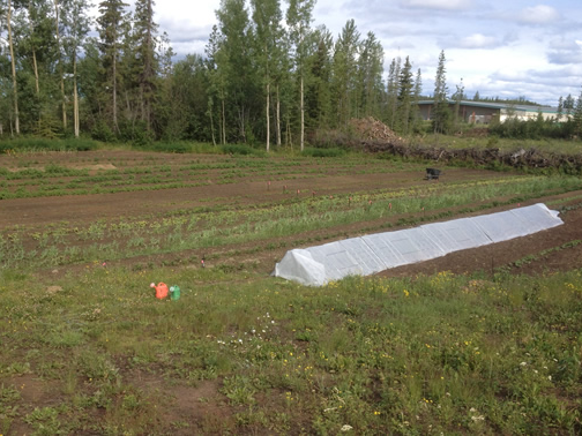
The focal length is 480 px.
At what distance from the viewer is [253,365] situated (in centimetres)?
571

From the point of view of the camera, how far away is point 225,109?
4523 cm

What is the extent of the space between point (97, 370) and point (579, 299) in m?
7.33

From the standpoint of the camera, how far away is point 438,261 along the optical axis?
40.8 feet

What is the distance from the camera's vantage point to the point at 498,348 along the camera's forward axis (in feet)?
19.9

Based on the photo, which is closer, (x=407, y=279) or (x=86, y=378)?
(x=86, y=378)

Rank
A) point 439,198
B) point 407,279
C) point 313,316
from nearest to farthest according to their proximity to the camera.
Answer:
point 313,316 → point 407,279 → point 439,198

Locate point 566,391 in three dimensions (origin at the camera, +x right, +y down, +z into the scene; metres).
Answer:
(2.92, 1.84, 5.16)

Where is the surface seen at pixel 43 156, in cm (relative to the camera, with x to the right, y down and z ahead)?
(-1524, -380, 2892)

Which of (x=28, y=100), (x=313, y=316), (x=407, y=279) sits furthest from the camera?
(x=28, y=100)

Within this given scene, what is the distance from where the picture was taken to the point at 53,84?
34834 millimetres

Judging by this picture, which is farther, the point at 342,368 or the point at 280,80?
the point at 280,80

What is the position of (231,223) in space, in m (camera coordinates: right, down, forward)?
(-2.04, 0.18, 16.30)

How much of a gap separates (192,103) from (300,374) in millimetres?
44091

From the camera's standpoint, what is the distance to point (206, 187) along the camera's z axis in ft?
81.1

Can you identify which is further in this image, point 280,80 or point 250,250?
point 280,80

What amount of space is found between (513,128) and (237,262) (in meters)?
56.1

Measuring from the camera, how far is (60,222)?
15.9 meters

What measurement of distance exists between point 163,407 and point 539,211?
16.5 m

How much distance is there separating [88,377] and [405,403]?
11.4ft

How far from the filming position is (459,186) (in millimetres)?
26730

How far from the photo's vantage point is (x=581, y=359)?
5.78 meters

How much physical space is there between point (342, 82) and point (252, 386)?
4713 centimetres
